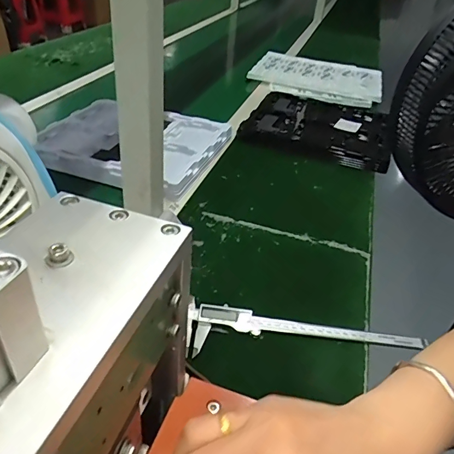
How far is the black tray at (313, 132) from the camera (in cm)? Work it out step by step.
Opposite edges: (240, 124), (390, 156)
Real size ≈ 35.7 cm
Size in the image = sqrt((390 - 240)^2 + (156 - 124)^2) = 153 px
Focal length ≈ 410 px
Depth = focal length * real size / size in the image = 410 * 35.7 / 153 = 95.7 cm
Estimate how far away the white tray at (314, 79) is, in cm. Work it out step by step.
Opposite edges: (250, 70), (382, 92)
Real size ≈ 40.5 cm
Size in the image = sqrt((382 - 250)^2 + (92 - 70)^2) = 134 px
Depth = focal length * real size / size in the image = 410 * 40.5 / 134 = 123.9 cm
